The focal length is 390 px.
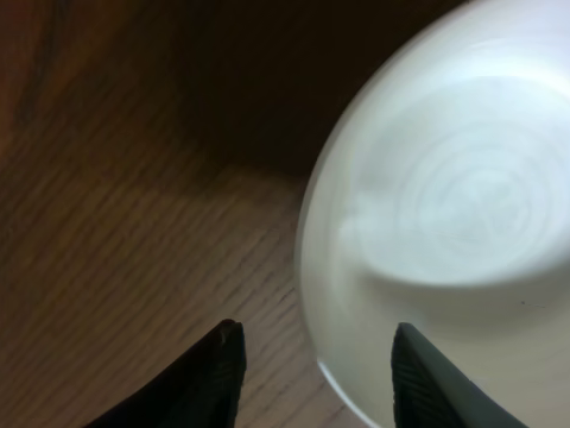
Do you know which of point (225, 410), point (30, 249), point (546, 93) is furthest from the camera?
point (30, 249)

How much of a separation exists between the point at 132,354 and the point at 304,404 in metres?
0.070

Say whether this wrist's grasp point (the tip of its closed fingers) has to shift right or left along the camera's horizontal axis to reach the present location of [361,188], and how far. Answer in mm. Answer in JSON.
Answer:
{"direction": "right", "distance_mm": 19}

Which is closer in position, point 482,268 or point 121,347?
point 482,268

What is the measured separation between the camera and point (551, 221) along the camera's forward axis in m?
0.124

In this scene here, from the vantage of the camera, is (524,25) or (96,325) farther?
(96,325)

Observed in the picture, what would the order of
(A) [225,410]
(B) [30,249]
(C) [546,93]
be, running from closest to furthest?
(A) [225,410], (C) [546,93], (B) [30,249]

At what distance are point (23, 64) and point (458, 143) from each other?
5.51 inches

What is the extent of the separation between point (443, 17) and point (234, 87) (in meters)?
0.067

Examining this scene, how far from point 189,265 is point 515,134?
0.119m

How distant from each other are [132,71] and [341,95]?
66 millimetres

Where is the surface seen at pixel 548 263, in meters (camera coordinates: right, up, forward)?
(0.092, -0.017, 0.128)

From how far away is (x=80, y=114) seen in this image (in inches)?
5.06

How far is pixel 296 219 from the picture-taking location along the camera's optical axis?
132mm

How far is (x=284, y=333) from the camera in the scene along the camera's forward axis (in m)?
0.145

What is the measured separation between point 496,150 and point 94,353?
0.539 feet

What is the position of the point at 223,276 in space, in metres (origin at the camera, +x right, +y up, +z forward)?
(-0.022, -0.022, 0.141)

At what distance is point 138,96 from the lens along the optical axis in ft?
0.411

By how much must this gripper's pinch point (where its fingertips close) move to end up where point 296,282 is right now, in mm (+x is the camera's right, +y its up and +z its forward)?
(-3, 10, 42)

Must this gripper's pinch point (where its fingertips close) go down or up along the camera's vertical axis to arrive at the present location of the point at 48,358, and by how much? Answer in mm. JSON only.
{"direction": "down", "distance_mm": 22}

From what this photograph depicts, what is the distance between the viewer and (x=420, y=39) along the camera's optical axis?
110 mm

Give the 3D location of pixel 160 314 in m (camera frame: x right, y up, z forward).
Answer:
(-0.046, -0.037, 0.147)

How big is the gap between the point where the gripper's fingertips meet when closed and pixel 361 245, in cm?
4.7

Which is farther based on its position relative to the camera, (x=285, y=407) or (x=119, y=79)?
(x=285, y=407)

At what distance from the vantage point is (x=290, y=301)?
0.464 feet

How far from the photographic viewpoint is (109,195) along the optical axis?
0.135m

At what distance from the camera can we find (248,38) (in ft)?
0.386
